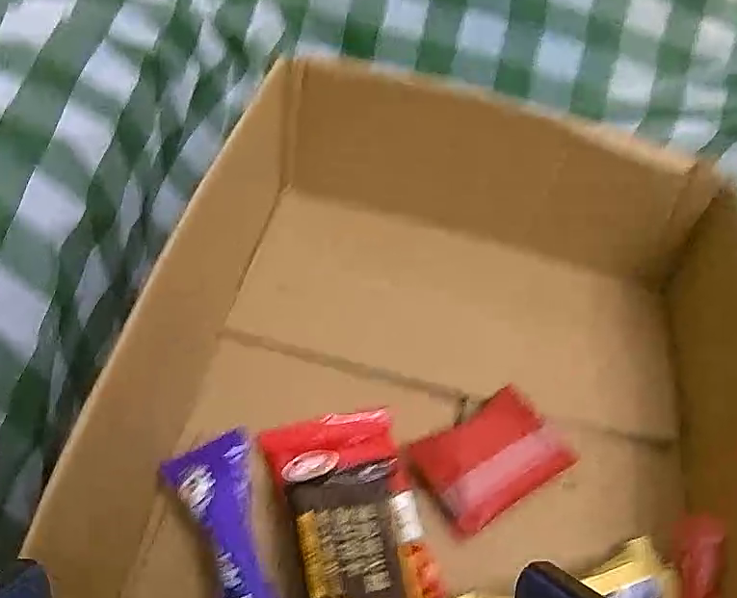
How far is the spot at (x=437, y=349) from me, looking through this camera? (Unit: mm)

Approx. 407 mm

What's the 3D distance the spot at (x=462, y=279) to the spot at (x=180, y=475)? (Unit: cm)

Approx. 22.3 cm

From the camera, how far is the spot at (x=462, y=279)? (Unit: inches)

Approx. 17.6 in

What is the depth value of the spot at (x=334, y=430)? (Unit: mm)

Approx. 347 mm

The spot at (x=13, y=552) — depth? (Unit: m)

Approx. 0.267 m

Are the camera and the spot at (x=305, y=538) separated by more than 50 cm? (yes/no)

No

